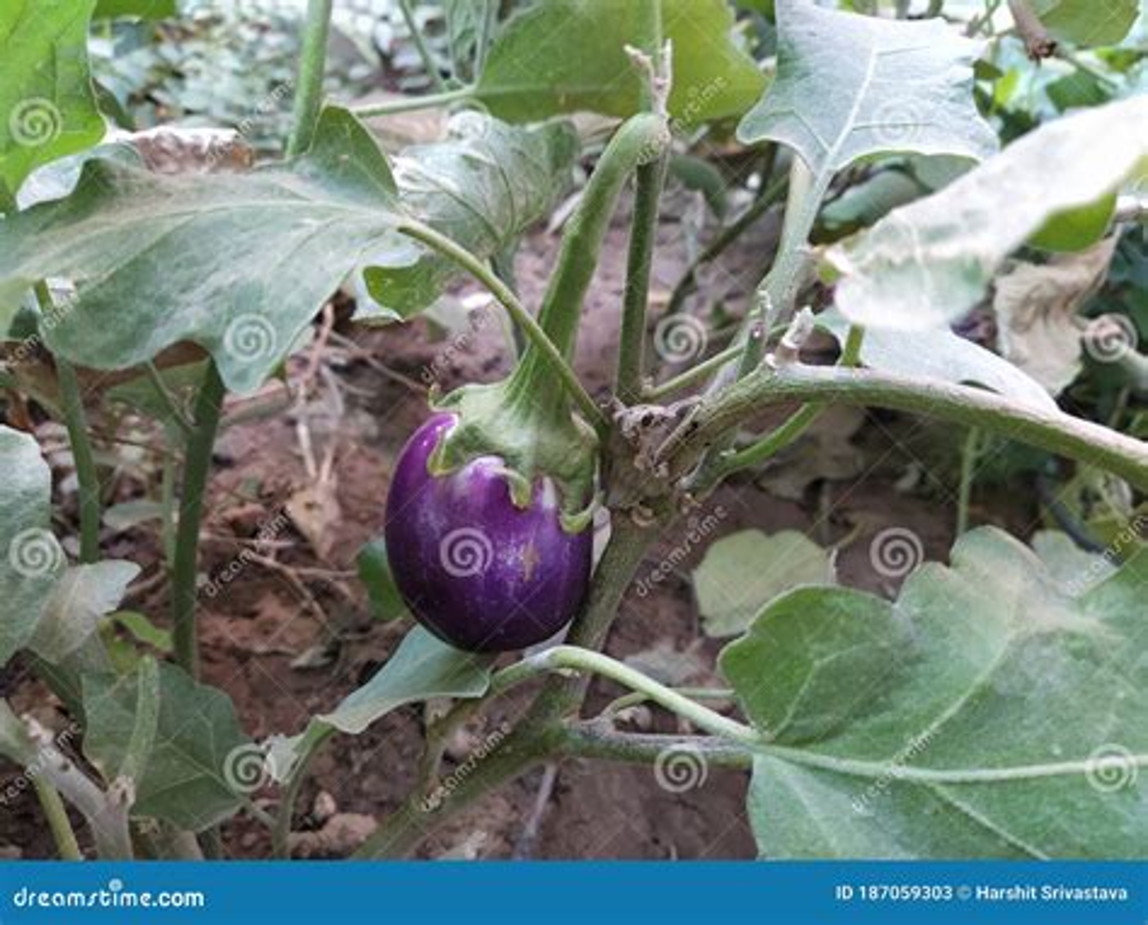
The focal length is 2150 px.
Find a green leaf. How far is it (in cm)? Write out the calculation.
Pixel: (940, 359)
Opposite edges: (817, 320), (1057, 405)
Size in the image = sqrt((1057 - 817)^2 + (405 - 320)^2) = 255 px
Actual size: about 8.4 cm
Distance = focal length * actual size / size in the image = 2150 * 8.4 / 255 = 70.8 cm
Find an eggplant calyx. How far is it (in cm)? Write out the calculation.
Pixel: (524, 449)
Opposite edges: (437, 403), (597, 487)
Size in the image = sqrt((597 - 437)^2 + (487 - 403)^2) = 181 px
Actual size: about 5.7 cm
Distance = focal length * actual size / size in the image = 2150 * 5.7 / 181 = 67.7 cm
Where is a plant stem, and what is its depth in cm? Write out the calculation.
Pixel: (192, 519)
Opposite edges: (180, 664), (209, 364)
Size in the image = sqrt((209 - 180)^2 + (664 - 364)^2) = 301 px
Actual size: about 10.8 cm
Distance = focal length * actual size / size in the image = 2150 * 10.8 / 301 = 77.1 cm
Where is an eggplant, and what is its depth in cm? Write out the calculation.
Pixel: (480, 550)
Opposite edges: (398, 461), (558, 630)
Size in the image = sqrt((558 - 398)^2 + (630 - 461)^2) = 233 px
Actual size: about 7.5 cm
Distance = focal length * actual size / size in the image = 2150 * 7.5 / 233 = 69.2 cm
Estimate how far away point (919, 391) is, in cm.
61.6
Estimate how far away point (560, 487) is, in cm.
69.6
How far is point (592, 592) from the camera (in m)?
0.711
